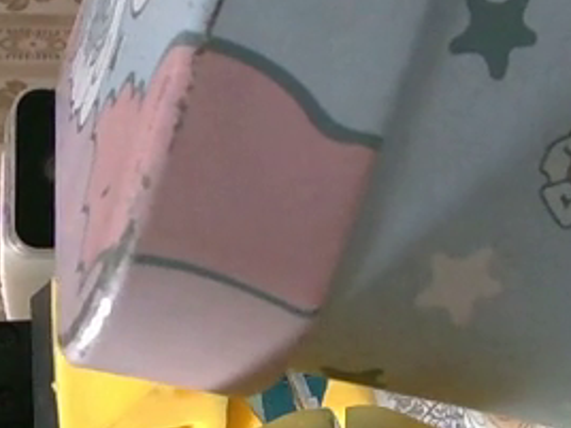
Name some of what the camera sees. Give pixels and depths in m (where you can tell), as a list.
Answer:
- padlock (305, 386)
- tin (535, 5): 0.056 m

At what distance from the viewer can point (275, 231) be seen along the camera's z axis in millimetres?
55

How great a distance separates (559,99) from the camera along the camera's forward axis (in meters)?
0.058

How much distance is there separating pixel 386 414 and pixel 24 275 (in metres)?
0.147

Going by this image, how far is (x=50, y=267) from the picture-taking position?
0.212 meters

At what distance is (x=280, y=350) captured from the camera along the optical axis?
0.060 m

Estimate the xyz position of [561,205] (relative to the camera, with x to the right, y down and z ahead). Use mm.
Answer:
(20, -1, 61)

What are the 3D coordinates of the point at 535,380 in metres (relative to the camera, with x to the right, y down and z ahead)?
(0.021, 0.014, 0.070)

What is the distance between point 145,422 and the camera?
5.13 inches

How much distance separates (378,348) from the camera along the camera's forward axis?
6.3 cm

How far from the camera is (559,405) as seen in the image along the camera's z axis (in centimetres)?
7.3

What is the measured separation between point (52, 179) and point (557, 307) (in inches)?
6.42

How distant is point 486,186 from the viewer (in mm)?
58
